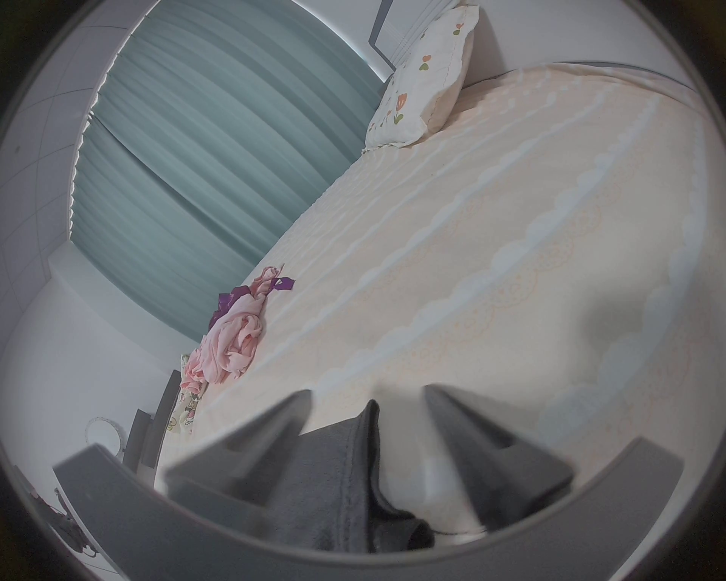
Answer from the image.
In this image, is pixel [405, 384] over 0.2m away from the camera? No.
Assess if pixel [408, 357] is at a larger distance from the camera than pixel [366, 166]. No.
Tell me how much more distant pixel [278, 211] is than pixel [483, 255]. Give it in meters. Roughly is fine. 1.22
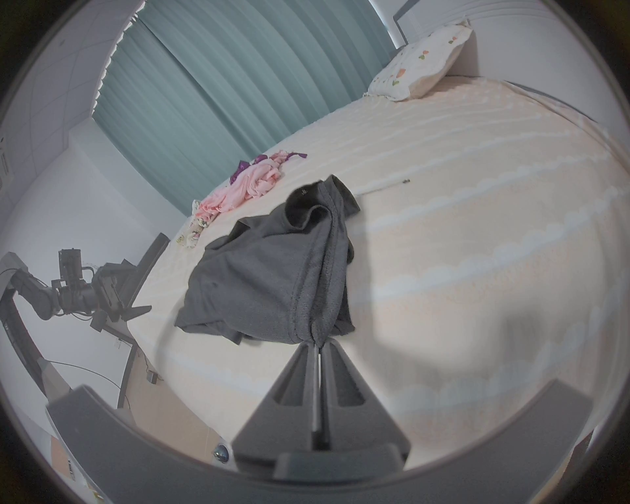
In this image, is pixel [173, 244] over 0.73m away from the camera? Yes.
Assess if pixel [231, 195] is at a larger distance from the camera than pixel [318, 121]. No.
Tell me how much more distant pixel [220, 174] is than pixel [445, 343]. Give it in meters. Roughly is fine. 1.68
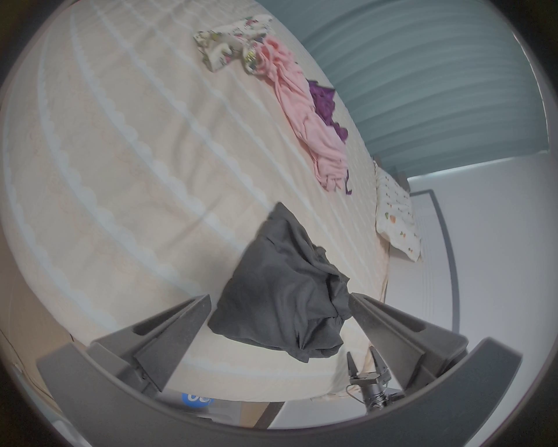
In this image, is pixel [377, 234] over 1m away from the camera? No.
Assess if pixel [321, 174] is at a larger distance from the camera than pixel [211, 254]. Yes.
